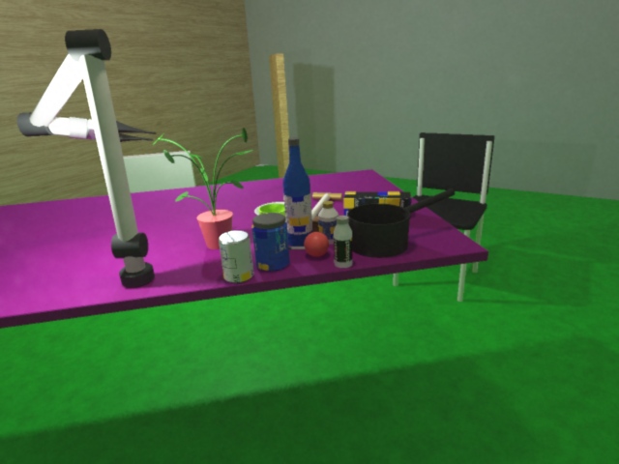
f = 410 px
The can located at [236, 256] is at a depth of 96.8 centimetres.
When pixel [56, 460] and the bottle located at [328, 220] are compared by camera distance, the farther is pixel [56, 460].
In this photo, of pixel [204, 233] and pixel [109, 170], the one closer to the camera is pixel [109, 170].
